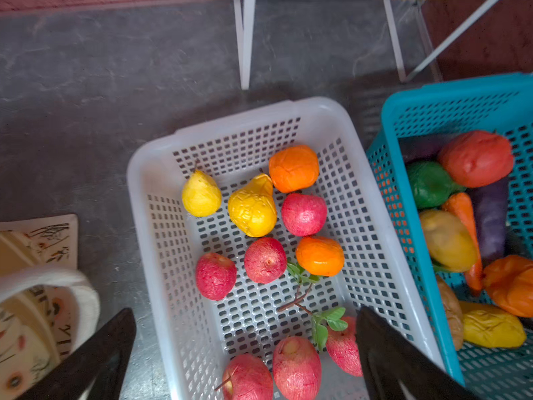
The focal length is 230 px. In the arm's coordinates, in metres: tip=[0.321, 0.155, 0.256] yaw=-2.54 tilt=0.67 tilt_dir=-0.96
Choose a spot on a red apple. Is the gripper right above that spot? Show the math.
Red apple: at (265, 257)
Going straight down, the gripper lands at: (240, 266)
Error right in the image ≈ 0.031 m
Error up in the image ≈ 0.015 m
Image right, in the arm's axes = (cos(yaw), sin(yaw)) = (cos(-2.54), sin(-2.54)) = (-0.824, -0.566)
Image up, in the arm's axes = (-sin(yaw), cos(yaw)) = (0.566, -0.824)
Move = error right × image right + error up × image up = 0.031 × (-0.824, -0.566) + 0.015 × (0.566, -0.824) = (-0.017, -0.030) m
New position = tip + move = (0.321, 0.155) + (-0.017, -0.030) = (0.304, 0.125) m
Length of the move = √((-0.017)² + (-0.030)²) = 0.034 m
Lined up (within 0.02 m)? 0.034 ≥ 0.02, so no
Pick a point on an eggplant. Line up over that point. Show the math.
Eggplant: at (489, 197)
Going straight down, the gripper lands at: (240, 266)
Error right in the image ≈ 0.362 m
Error up in the image ≈ 0.091 m
Image right, in the arm's axes = (cos(yaw), sin(yaw)) = (cos(-2.54), sin(-2.54)) = (-0.824, -0.566)
Image up, in the arm's axes = (-sin(yaw), cos(yaw)) = (0.566, -0.824)
Move = error right × image right + error up × image up = 0.362 × (-0.824, -0.566) + 0.091 × (0.566, -0.824) = (-0.247, -0.280) m
New position = tip + move = (0.321, 0.155) + (-0.247, -0.280) = (0.074, -0.125) m
Length of the move = √((-0.247)² + (-0.280)²) = 0.373 m
Lined up already (within 0.02 m)? 0.373 ≥ 0.02, so no
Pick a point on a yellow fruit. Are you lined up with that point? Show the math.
Yellow fruit: at (251, 206)
Going straight down, the gripper lands at: (240, 266)
Error right in the image ≈ 0.014 m
Error up in the image ≈ 0.074 m
Image right, in the arm's axes = (cos(yaw), sin(yaw)) = (cos(-2.54), sin(-2.54)) = (-0.824, -0.566)
Image up, in the arm's axes = (-sin(yaw), cos(yaw)) = (0.566, -0.824)
Move = error right × image right + error up × image up = 0.014 × (-0.824, -0.566) + 0.074 × (0.566, -0.824) = (0.030, -0.069) m
New position = tip + move = (0.321, 0.155) + (0.030, -0.069) = (0.351, 0.086) m
Length of the move = √(0.030² + (-0.069)²) = 0.075 m
Lined up (within 0.02 m)? 0.075 ≥ 0.02, so no
